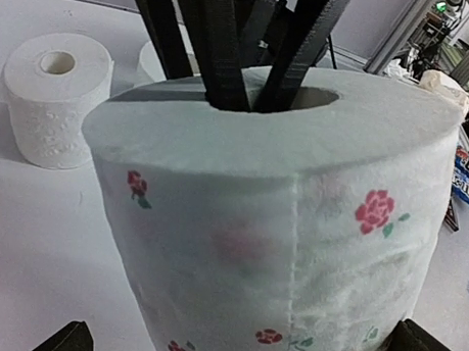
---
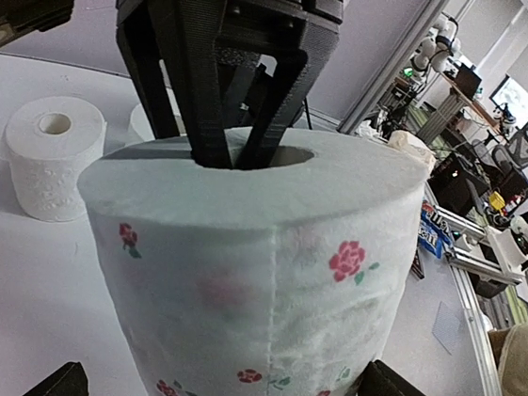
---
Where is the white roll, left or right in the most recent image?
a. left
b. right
a.
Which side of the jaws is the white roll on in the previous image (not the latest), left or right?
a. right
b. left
b.
